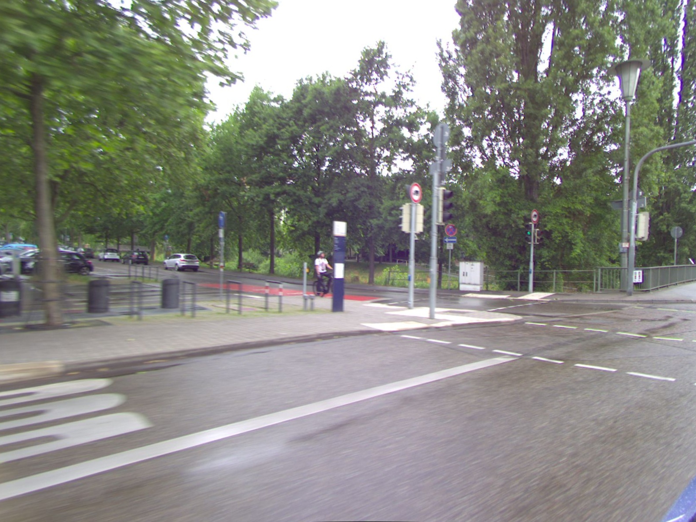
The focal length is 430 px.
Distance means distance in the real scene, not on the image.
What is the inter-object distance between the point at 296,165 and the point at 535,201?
14.7m

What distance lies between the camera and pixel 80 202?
25793 mm

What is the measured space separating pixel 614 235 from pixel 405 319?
49.4 feet

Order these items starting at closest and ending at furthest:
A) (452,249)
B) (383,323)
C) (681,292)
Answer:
1. (383,323)
2. (681,292)
3. (452,249)

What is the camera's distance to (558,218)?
1923 centimetres

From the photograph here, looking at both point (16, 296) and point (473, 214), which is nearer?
point (16, 296)

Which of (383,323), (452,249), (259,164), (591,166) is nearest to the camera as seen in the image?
(383,323)

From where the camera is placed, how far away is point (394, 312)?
11.8 metres

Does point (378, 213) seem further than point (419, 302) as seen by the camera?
Yes

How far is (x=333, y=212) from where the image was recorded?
27.1 m

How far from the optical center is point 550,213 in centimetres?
1868

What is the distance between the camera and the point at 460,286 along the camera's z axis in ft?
72.9

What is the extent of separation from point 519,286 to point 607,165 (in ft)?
21.3

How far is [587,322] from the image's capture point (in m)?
10.3

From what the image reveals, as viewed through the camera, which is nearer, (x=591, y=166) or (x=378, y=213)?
(x=591, y=166)

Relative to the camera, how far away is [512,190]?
19696 millimetres

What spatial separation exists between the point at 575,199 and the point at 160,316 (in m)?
16.5

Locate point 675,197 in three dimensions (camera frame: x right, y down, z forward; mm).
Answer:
(33232, -6187, 42303)

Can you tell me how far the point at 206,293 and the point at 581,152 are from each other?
17.4 m

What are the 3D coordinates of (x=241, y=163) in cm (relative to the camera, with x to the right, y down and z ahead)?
(-784, -690, 3219)

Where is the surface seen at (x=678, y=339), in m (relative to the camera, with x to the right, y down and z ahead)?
(6.46, 1.47, 8.16)

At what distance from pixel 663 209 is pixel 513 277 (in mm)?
33682

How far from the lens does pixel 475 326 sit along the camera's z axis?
9.92 metres
